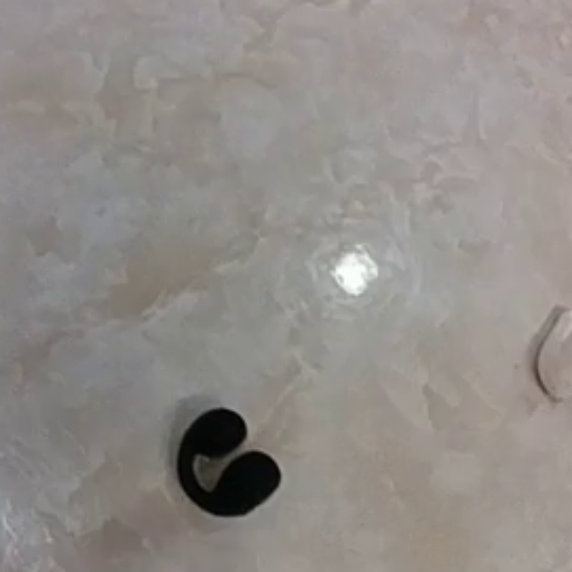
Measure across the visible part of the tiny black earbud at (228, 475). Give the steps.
Real span ≈ 2.6 cm
Endpoints: (190, 427), (254, 508)
Span in pixels = sqrt((254 - 190)^2 + (508 - 427)^2) = 103 px
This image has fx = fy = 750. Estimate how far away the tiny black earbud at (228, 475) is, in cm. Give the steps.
Distance = focal length * real span / span in pixels = 750 * 2.6 / 103 = 18.9 cm
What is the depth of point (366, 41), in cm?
25.8
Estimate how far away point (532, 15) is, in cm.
29.5
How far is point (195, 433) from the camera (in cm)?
18.2
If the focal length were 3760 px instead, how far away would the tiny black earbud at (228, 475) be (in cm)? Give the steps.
Distance = focal length * real span / span in pixels = 3760 * 2.6 / 103 = 94.9 cm
